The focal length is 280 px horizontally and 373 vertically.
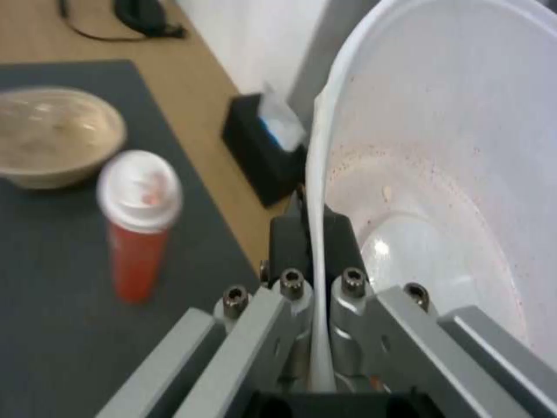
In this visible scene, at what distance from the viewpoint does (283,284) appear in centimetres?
9.5

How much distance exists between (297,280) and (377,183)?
0.124 m

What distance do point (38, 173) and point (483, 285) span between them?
54.3 centimetres

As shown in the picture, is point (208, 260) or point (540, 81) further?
point (208, 260)

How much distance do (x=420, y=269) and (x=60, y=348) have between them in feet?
1.499

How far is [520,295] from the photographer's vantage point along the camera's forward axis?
0.192 m

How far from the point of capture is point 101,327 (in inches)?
16.40

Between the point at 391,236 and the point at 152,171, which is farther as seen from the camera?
the point at 152,171

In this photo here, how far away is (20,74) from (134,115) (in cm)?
19.9

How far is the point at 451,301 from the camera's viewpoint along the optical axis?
0.190 metres

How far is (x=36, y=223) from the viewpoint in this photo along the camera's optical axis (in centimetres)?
44.0

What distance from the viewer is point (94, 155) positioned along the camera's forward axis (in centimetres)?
47.5

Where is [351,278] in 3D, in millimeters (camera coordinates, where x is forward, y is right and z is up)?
(98, 25, -18)

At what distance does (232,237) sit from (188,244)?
9.4cm

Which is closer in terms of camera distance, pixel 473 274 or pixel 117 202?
pixel 473 274

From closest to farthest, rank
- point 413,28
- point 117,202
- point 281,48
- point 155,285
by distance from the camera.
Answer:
1. point 413,28
2. point 117,202
3. point 155,285
4. point 281,48

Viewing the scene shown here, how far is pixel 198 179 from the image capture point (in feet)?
2.016

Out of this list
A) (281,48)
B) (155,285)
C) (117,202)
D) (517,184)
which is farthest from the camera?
(281,48)

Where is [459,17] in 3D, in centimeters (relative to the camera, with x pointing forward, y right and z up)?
(15.9, 10.3, 8.1)

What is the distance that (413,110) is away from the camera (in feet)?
0.624

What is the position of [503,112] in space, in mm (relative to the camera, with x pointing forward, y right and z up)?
(181, 145, 46)

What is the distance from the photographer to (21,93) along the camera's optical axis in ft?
1.488

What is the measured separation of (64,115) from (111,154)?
0.111 metres
